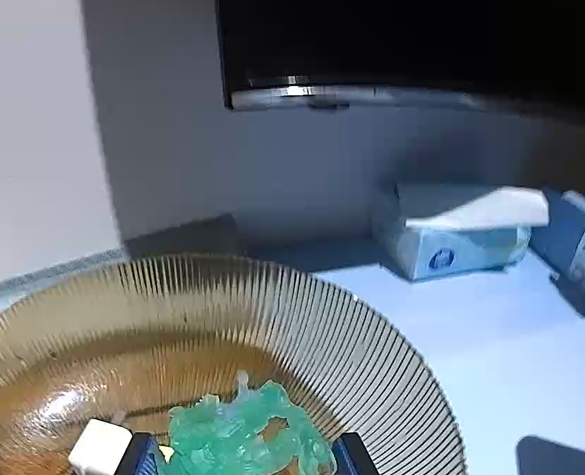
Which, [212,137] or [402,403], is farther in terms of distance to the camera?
[212,137]

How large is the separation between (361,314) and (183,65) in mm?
229

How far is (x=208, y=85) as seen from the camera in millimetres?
327

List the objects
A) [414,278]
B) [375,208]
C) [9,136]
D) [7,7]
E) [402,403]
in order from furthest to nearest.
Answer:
[375,208] → [414,278] → [9,136] → [7,7] → [402,403]

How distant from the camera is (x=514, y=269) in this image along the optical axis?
1.272 ft

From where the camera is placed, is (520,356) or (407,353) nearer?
(407,353)

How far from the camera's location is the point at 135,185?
0.346 metres

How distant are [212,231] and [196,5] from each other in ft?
0.639

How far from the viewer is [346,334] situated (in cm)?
22.7

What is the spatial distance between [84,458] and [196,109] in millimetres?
263

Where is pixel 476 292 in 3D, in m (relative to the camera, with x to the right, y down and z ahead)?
(0.161, 0.041, 0.356)

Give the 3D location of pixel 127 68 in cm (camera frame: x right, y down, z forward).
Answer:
(-11.9, -13.5, 30.0)

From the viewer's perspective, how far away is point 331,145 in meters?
0.380

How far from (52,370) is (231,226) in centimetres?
20.0

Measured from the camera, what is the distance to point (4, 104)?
27.8 cm

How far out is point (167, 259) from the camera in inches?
10.11

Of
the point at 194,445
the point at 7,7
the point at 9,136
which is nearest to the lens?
the point at 194,445

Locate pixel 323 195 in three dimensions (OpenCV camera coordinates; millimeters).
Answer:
(29, -39, 402)

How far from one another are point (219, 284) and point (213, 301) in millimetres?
12

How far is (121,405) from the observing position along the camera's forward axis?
0.238 m

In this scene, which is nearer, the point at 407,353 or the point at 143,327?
the point at 407,353

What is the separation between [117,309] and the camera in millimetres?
255

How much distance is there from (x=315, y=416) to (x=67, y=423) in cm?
15.2
